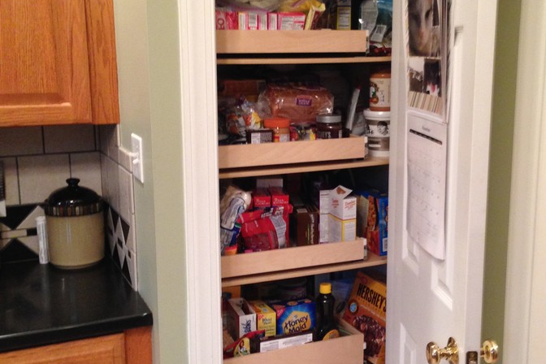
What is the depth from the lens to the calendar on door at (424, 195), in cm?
143.9
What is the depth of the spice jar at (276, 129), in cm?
177.5
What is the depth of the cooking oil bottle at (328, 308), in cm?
191.1
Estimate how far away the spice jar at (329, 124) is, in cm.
180.8
